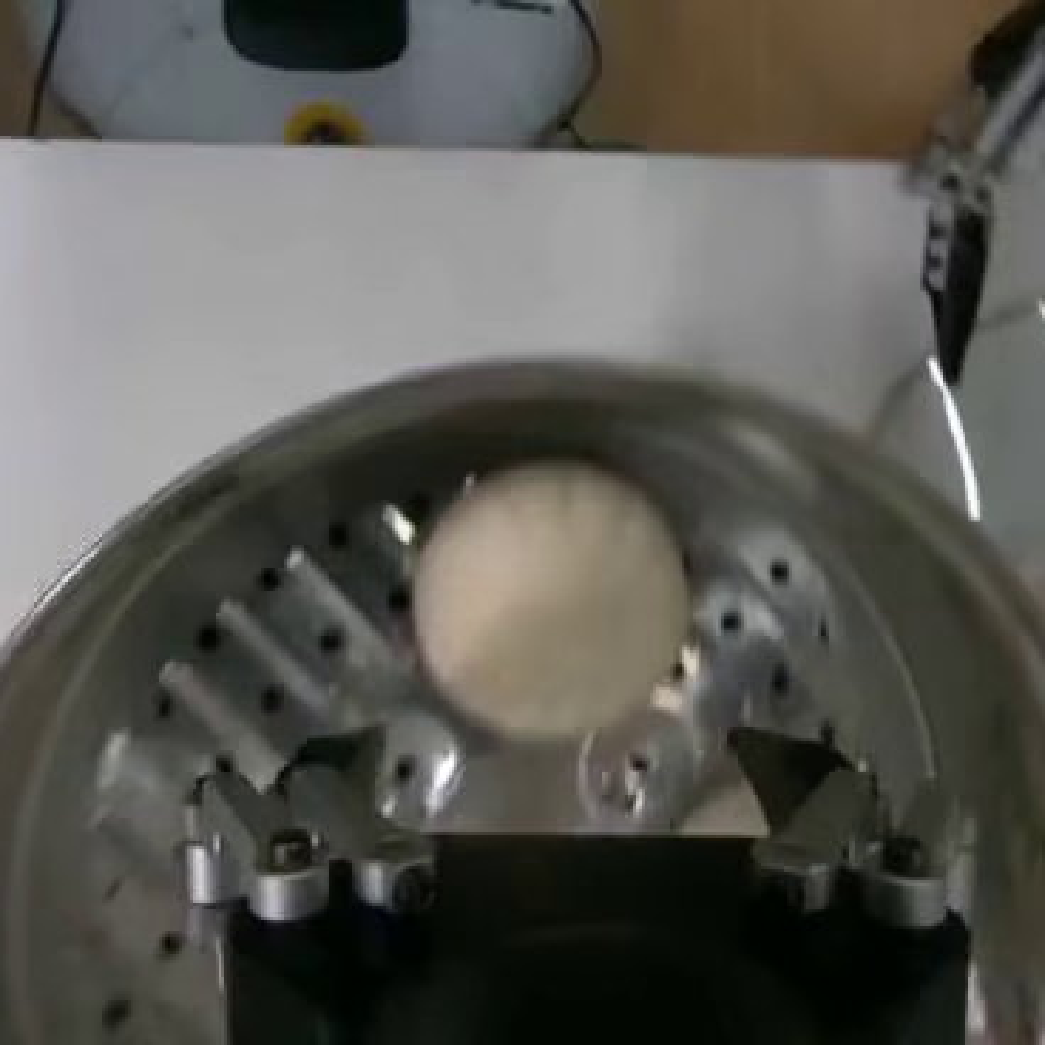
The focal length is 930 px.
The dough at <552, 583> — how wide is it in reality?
About 7.5 cm.
